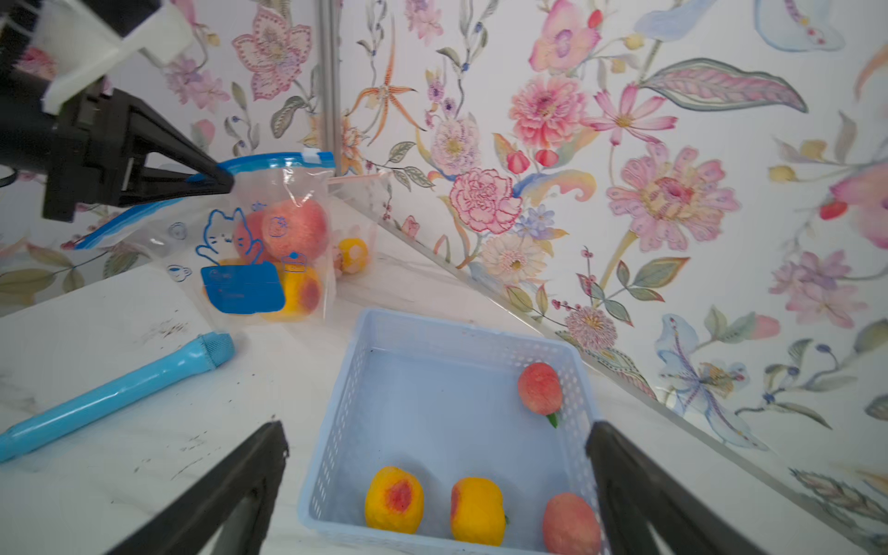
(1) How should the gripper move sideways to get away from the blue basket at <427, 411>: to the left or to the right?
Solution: Right.
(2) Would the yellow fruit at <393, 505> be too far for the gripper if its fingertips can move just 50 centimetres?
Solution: No.
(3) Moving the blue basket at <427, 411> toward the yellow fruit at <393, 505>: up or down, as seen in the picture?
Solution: Down.
